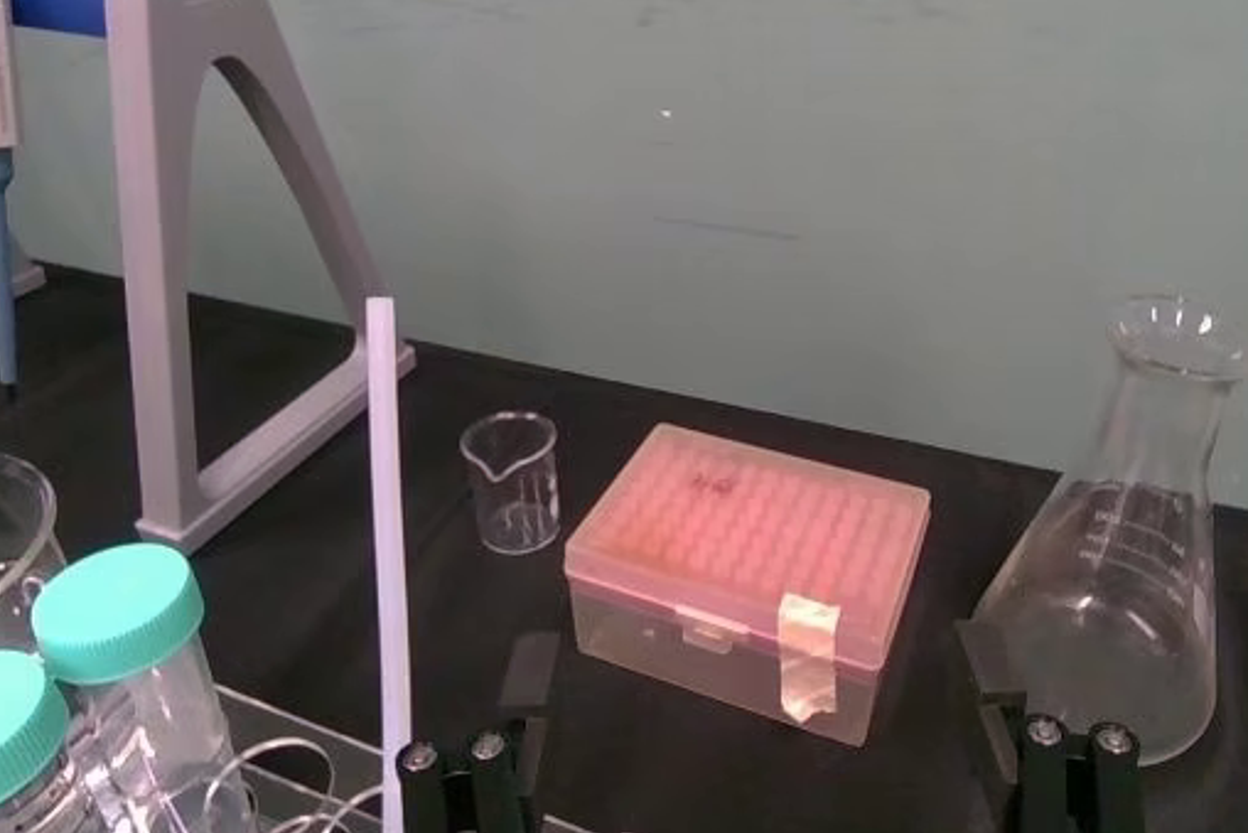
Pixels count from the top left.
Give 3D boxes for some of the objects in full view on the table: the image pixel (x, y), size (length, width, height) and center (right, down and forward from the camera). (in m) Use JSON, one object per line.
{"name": "glass erlenmeyer flask", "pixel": [1104, 605], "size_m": [0.062, 0.057, 0.148], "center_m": [0.162, 0.046, 0.304]}
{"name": "pink pipette tip box", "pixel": [772, 583], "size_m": [0.113, 0.081, 0.054], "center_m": [0.049, 0.062, 0.370]}

